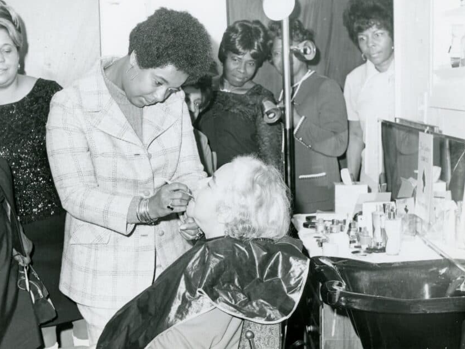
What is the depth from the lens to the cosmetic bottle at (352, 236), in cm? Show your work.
Opposite edges: (352, 222), (354, 247)
Real size across the line of sight ≈ 10.1 cm
Apparent size = √((354 - 352)² + (247 - 222)²) = 25 px
Focal length ≈ 550 px
Distance from the camera = focal length × real size / apparent size = 550 × 10.1 / 25 = 222.2 cm
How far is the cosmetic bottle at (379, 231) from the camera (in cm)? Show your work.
Opposite edges: (379, 211), (379, 251)
Real size across the line of sight ≈ 15.0 cm
Apparent size = 251 - 211 = 40 px
Distance from the camera = focal length × real size / apparent size = 550 × 15.0 / 40 = 206.2 cm
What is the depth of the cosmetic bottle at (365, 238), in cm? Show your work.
Opposite edges: (363, 227), (365, 251)
Real size across the line of sight ≈ 9.0 cm
Apparent size = √((365 - 363)² + (251 - 227)²) = 24 px
Distance from the camera = focal length × real size / apparent size = 550 × 9.0 / 24 = 206.2 cm
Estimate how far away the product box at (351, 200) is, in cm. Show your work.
Opposite edges: (346, 184), (346, 218)
Real size across the line of sight ≈ 14.7 cm
Apparent size = 218 - 184 = 34 px
Distance from the camera = focal length × real size / apparent size = 550 × 14.7 / 34 = 237.8 cm
